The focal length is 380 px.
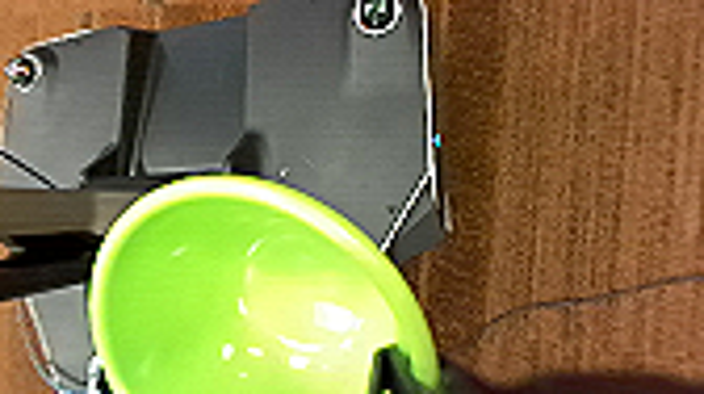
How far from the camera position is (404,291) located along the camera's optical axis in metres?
0.12

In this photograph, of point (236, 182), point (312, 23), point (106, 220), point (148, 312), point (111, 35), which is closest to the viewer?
point (236, 182)

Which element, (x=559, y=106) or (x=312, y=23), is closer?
(x=312, y=23)

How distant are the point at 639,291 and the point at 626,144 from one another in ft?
0.80

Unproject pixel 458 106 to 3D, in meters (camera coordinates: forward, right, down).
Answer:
(0.684, 0.194, -0.163)

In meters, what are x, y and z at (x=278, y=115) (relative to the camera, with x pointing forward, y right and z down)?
(0.452, -0.086, -0.098)

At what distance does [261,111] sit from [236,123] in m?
0.07

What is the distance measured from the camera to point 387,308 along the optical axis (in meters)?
0.13

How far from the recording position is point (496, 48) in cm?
67.0

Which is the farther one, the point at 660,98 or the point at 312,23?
the point at 660,98

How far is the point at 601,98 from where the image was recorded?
0.64 meters

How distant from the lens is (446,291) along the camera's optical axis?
27.08 inches

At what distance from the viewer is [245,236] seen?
0.558 ft

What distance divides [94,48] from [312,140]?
1.253ft

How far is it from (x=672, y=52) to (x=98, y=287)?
822mm

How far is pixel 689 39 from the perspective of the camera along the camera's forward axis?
23.94 inches

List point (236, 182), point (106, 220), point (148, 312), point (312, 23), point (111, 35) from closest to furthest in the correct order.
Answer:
point (236, 182) → point (148, 312) → point (106, 220) → point (312, 23) → point (111, 35)

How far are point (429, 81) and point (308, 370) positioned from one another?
0.34m

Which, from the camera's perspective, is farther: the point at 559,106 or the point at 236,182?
the point at 559,106

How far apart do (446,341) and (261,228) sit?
618 mm

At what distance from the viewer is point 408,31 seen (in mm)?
424

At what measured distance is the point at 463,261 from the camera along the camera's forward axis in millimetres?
681

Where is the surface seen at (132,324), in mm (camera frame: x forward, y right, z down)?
(150, -87, 51)
